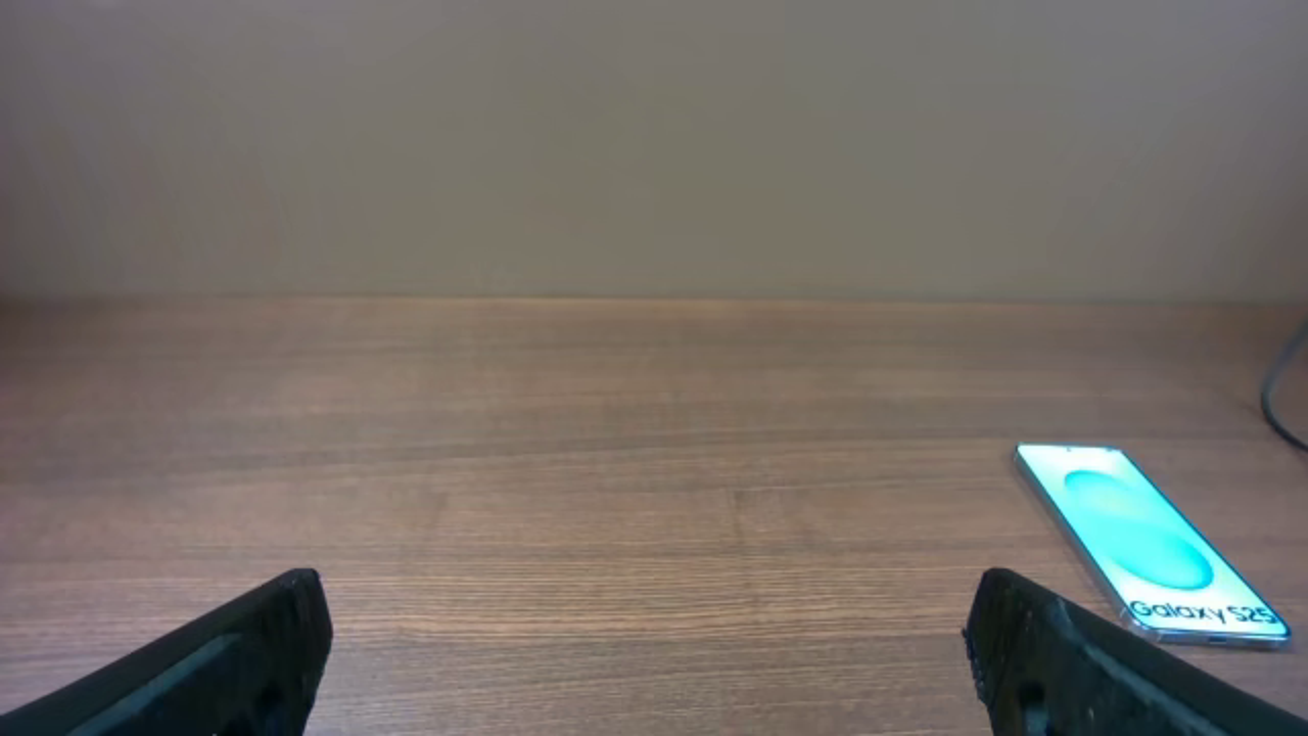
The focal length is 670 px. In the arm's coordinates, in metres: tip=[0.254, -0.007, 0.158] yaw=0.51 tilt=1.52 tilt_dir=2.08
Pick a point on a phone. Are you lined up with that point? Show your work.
Phone: at (1182, 595)
Going straight down, the gripper lands: below the image
Gap right in the image ≈ 0.265 m
Gap up in the image ≈ 0.161 m
Image right, in the arm's axes = (cos(yaw), sin(yaw)) = (cos(0.51), sin(0.51)) = (0.873, 0.488)
Image up, in the arm's axes = (-sin(yaw), cos(yaw)) = (-0.488, 0.873)
Move = gap right × image right + gap up × image up = 0.265 × (0.873, 0.488) + 0.161 × (-0.488, 0.873) = (0.153, 0.270) m
Target = tip + move = (0.254, -0.007) + (0.153, 0.270) = (0.407, 0.263) m
Distance to move = √(0.153² + 0.270²) = 0.310 m
Lined up (within 0.02 m)? 0.310 ≥ 0.02, so no
